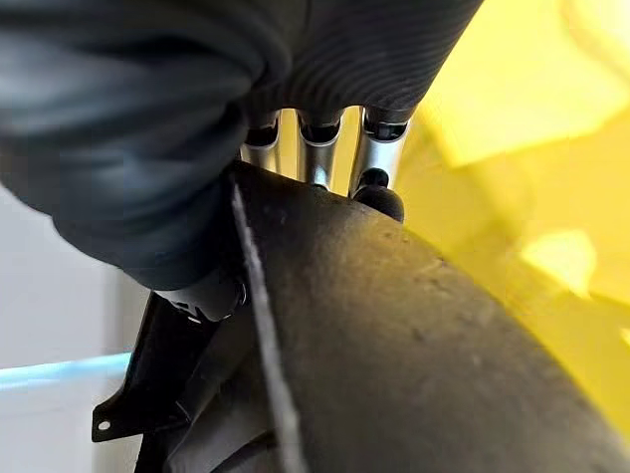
In terms of distance from the camera, by what margin does the surface at (370,236) exceed the surface at (89,127)? Use centimetres. Tell me briefly.
About 2.4 centimetres.
Is the surface at (354,98) out past 10 centimetres from the camera? Yes or no?
no
Along the viewing direction, how far away is the surface at (344,204)? Use centimetres. Tell me briefly.
The camera is 7.6 centimetres from the surface at (344,204).
